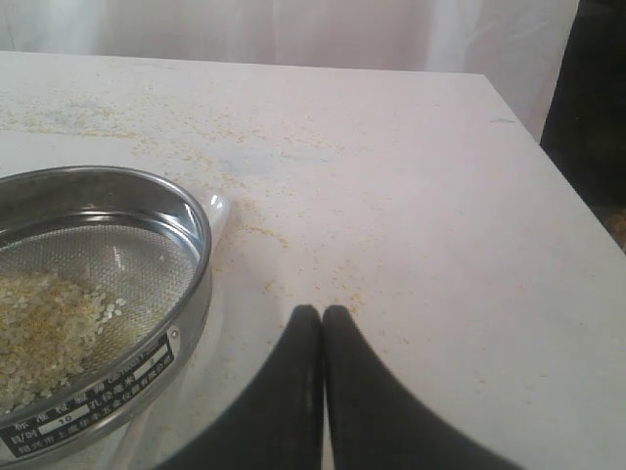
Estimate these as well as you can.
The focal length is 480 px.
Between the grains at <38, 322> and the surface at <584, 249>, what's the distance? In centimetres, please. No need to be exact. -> Estimated: 40 cm.
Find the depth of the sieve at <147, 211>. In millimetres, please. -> About 370 mm.
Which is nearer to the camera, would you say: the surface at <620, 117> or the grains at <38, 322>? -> The grains at <38, 322> is the nearer one.
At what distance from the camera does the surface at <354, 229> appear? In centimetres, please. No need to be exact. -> Looks like 40 cm.
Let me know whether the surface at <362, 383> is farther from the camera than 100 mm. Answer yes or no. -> no
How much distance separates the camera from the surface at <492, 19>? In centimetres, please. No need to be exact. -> I'd say 71 cm.
